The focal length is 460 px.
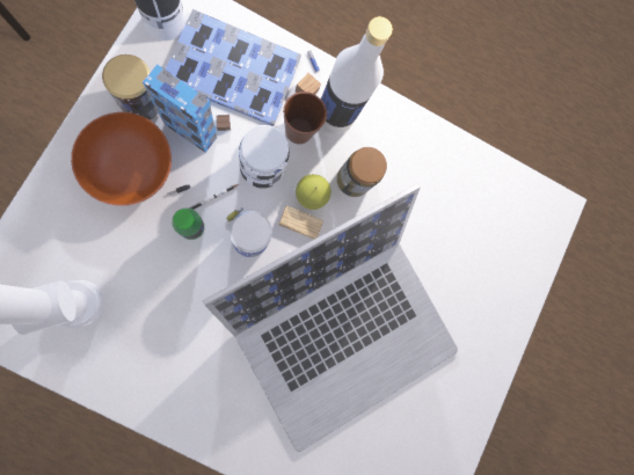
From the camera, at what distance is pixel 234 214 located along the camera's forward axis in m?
0.811

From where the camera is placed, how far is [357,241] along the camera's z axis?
0.711 meters

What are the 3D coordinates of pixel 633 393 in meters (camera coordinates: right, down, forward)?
(1.218, 0.600, 1.792)

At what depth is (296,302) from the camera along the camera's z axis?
81.1cm

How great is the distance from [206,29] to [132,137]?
245 millimetres

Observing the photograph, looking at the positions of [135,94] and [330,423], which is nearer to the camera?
[135,94]

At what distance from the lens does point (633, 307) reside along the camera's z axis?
183.0 cm

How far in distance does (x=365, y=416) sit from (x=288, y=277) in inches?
12.76

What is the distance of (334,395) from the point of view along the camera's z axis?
2.641 feet

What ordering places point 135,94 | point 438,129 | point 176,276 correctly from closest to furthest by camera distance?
point 135,94 < point 176,276 < point 438,129

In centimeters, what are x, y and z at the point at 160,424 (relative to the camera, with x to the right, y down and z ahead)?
(-26.3, 31.5, 76.8)

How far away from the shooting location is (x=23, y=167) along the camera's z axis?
1.539 m

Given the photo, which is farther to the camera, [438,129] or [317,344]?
[438,129]

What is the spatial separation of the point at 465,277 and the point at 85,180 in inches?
27.64

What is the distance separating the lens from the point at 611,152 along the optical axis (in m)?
1.888

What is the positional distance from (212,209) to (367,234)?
291 mm

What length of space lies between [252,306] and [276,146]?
254mm

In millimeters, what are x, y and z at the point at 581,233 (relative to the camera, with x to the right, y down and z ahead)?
(1046, -16, 1829)

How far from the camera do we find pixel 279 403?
0.790 m

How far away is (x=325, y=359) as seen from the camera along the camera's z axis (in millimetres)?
809

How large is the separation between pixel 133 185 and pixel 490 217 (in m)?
0.670

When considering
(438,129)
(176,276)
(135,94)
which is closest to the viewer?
(135,94)
